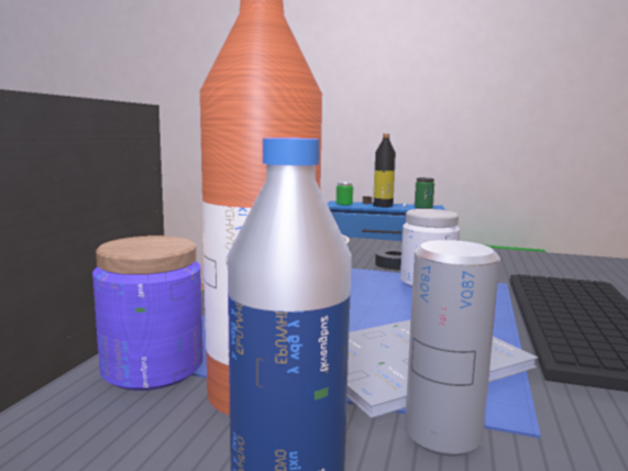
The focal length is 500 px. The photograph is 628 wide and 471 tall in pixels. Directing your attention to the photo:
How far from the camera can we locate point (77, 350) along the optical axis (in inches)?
35.43

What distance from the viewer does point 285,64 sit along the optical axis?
0.326 meters

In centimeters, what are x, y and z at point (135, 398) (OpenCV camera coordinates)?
(-14.0, 12.8, 39.3)

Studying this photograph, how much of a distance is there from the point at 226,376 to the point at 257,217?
16.2 centimetres

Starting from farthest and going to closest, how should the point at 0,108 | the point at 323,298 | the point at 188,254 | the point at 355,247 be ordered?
1. the point at 355,247
2. the point at 0,108
3. the point at 188,254
4. the point at 323,298

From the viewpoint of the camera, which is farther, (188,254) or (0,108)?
(0,108)

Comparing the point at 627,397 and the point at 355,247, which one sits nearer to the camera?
the point at 627,397

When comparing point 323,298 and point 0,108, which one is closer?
point 323,298

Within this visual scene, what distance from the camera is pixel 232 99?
319 mm

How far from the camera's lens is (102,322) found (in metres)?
0.392

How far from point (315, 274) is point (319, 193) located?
0.147 ft

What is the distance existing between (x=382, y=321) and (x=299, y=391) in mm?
313

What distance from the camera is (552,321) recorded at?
20.53 inches

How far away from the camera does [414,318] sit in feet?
1.064

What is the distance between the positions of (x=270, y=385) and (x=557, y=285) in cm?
52.3

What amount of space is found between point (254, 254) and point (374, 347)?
0.253 meters

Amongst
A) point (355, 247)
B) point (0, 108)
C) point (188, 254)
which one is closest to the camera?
point (188, 254)

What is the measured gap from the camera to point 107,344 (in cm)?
39.3

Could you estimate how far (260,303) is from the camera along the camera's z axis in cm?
24.5

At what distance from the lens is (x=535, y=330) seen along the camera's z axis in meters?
0.505

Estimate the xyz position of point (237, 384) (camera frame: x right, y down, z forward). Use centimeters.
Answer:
(-4.1, 7.9, 26.4)

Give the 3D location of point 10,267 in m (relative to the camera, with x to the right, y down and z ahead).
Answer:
(-0.455, 0.049, 0.749)
